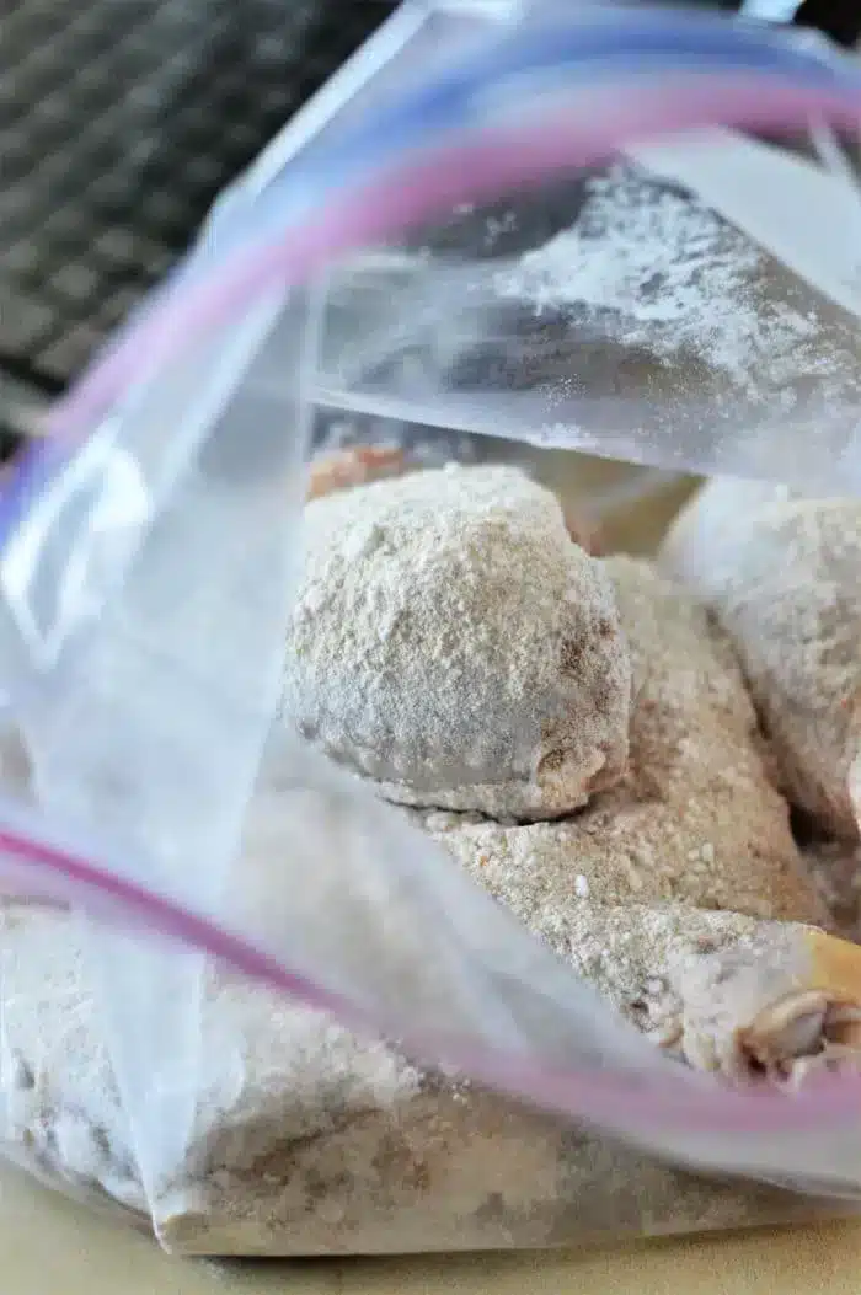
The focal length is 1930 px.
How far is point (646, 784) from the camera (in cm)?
33.0
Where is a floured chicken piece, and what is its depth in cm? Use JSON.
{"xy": [663, 795], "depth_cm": 32.8}
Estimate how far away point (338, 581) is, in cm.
32.4
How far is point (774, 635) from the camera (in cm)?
34.7
